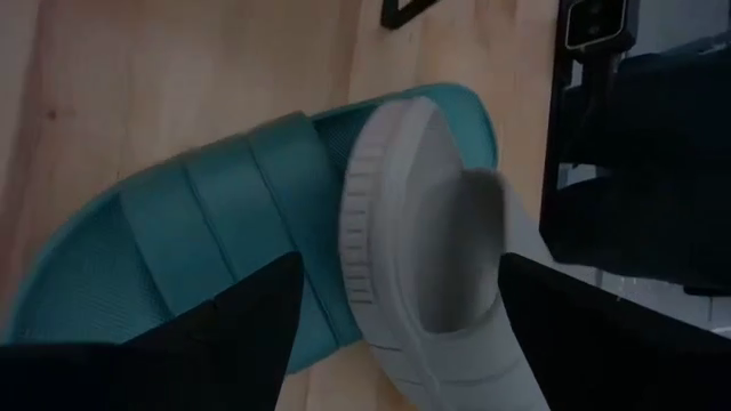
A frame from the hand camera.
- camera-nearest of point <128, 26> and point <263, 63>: point <128, 26>
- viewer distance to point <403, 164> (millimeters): 113
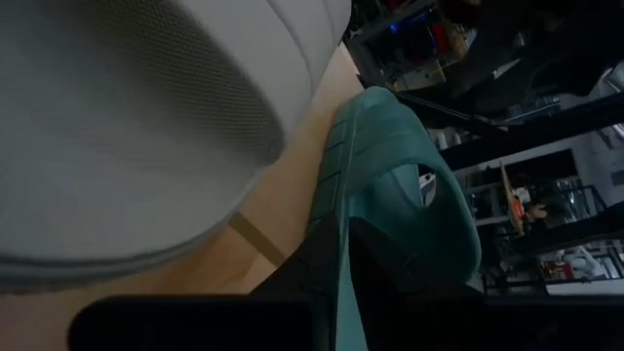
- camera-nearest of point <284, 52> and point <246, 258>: point <284, 52>
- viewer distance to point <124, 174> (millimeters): 64
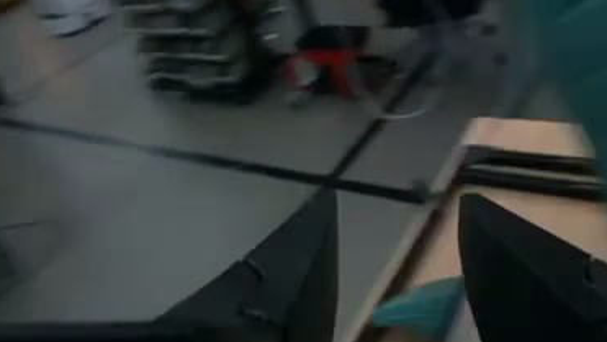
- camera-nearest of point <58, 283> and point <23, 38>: point <58, 283>
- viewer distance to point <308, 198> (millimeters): 2436
